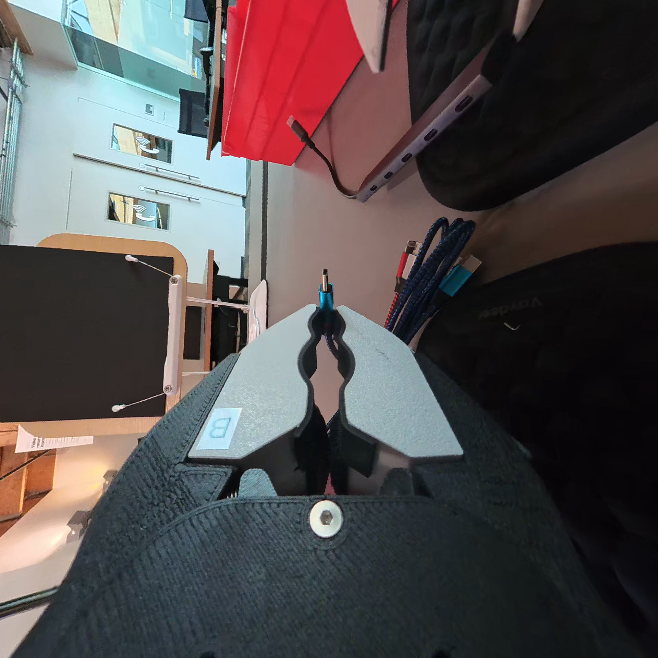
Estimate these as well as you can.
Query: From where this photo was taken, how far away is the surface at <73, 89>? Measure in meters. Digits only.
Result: 4.004
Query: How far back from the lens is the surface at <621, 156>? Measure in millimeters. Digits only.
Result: 97
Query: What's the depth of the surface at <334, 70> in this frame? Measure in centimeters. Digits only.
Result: 26.5
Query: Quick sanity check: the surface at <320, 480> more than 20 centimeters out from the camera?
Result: No
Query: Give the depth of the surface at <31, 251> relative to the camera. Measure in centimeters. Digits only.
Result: 46.3
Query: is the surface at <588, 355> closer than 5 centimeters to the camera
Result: No
